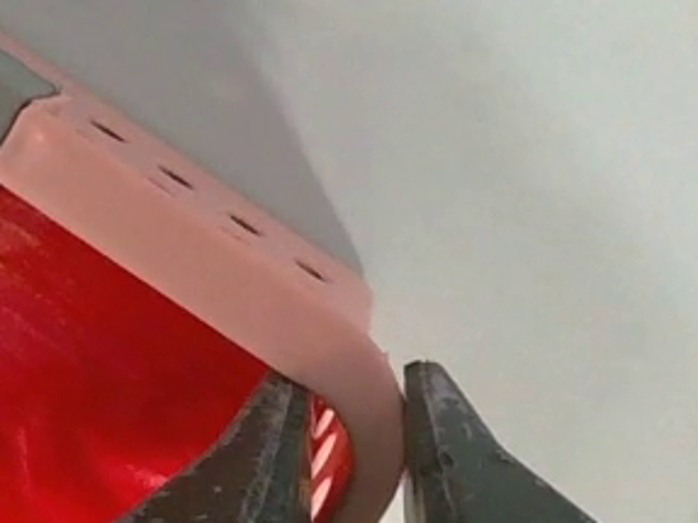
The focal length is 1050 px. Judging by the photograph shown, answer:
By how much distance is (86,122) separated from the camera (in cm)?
13.9

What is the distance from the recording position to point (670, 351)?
8.28 inches

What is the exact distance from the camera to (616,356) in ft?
0.70

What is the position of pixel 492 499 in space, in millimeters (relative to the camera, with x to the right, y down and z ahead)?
(13, 21, 94)

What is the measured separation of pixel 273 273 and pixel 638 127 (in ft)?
0.33

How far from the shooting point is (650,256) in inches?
8.15

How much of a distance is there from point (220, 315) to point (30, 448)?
3.7cm

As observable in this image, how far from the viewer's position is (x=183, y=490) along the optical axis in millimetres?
97

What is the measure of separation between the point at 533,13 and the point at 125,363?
0.11 meters

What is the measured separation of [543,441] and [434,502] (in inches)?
4.90

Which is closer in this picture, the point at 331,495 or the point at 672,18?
the point at 331,495

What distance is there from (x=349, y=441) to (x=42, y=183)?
0.163 feet

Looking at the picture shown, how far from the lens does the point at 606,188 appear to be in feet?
0.67

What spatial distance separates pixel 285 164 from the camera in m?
0.21

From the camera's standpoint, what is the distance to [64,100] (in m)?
0.14

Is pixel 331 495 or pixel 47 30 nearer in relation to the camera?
pixel 331 495

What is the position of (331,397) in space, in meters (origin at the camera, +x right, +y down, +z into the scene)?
(-0.002, 0.017, 0.130)

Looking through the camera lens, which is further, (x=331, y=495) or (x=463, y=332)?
(x=463, y=332)

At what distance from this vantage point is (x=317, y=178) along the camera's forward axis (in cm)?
21.1

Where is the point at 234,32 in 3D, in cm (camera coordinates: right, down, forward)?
(-2.2, -4.5, 20.7)
